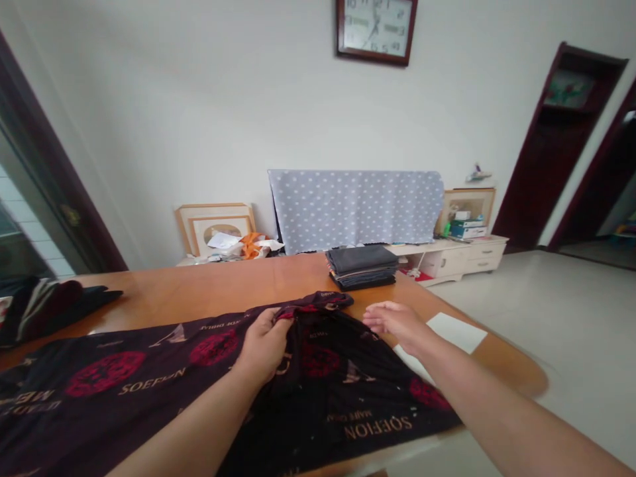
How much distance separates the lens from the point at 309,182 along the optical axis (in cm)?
136.6

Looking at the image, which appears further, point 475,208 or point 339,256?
point 475,208

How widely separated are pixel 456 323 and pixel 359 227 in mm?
1195

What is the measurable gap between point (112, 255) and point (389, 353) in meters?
1.765

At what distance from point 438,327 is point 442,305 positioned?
4.46 inches

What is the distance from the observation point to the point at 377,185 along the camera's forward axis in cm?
149.9

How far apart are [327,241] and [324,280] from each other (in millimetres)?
859

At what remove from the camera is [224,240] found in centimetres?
158.6

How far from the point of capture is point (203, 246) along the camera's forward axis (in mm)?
1605

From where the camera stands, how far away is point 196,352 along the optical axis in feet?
1.343

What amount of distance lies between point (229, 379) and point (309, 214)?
1.262 m

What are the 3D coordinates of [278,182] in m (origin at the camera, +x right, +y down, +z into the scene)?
(-0.234, -0.445, 1.312)

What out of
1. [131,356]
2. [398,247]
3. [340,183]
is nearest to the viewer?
[131,356]

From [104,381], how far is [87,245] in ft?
4.565

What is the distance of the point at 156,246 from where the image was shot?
5.553 feet

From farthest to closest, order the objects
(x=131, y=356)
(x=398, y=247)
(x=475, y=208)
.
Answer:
1. (x=475, y=208)
2. (x=398, y=247)
3. (x=131, y=356)

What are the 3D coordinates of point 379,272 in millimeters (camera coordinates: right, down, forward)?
(188, 140, 627)

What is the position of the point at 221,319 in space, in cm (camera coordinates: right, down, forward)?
(-22.8, 25.9, 51.0)

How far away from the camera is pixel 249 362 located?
28.7 centimetres

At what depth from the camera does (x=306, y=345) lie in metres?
0.412

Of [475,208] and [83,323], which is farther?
[475,208]

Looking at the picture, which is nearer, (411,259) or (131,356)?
(131,356)

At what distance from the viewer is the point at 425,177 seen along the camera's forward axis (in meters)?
1.595
